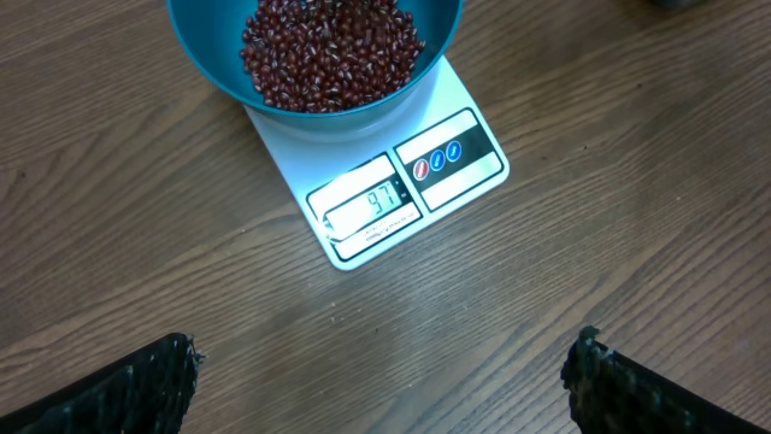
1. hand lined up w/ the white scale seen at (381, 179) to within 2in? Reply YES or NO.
YES
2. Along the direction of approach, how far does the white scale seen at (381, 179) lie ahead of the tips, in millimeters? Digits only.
200
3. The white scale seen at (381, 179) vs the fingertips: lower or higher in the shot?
higher
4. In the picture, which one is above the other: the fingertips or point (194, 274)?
point (194, 274)
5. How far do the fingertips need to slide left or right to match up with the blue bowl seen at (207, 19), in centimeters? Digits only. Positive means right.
-11.4
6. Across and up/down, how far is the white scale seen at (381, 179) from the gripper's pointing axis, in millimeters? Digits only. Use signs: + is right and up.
(-4, -29)
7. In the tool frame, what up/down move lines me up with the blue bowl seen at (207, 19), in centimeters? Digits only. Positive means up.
7.7
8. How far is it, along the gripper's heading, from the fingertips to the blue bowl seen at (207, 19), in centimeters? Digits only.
20.5
